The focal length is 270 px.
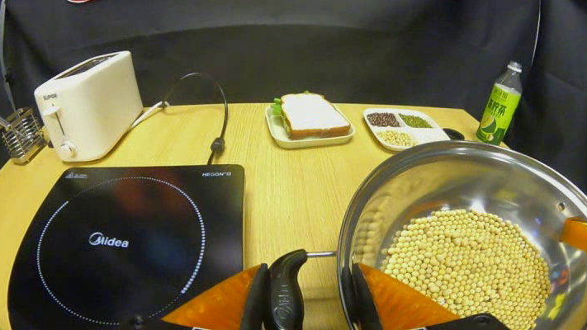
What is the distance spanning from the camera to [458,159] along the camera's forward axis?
0.725ft

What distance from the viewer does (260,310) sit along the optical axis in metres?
0.101

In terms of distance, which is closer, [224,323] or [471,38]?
[224,323]

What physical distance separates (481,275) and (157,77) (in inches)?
29.10

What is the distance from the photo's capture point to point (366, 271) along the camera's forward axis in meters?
0.128

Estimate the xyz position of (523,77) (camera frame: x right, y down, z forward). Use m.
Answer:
(0.690, -0.297, 0.527)

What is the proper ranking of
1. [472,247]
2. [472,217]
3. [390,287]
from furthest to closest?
[472,217] → [472,247] → [390,287]

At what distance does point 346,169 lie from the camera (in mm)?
366

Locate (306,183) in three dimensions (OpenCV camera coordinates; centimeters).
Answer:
(1.7, 2.7, 33.9)

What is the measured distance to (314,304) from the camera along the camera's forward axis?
0.203 metres

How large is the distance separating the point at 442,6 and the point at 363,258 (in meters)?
0.705

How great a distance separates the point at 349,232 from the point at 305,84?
1.805ft

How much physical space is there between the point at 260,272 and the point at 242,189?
0.154 metres

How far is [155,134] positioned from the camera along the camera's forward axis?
0.439 metres

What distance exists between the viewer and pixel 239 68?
1.962 feet

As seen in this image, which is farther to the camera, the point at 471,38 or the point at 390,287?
the point at 471,38

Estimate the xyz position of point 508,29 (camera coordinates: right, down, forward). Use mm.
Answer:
(612, -449, 473)

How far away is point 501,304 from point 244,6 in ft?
2.384

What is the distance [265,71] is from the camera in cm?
61.2

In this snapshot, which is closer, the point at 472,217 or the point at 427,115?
the point at 472,217

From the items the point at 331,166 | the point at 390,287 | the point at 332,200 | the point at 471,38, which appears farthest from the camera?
the point at 471,38

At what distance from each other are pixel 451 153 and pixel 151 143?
1.450ft

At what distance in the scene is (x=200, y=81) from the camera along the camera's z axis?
0.595m
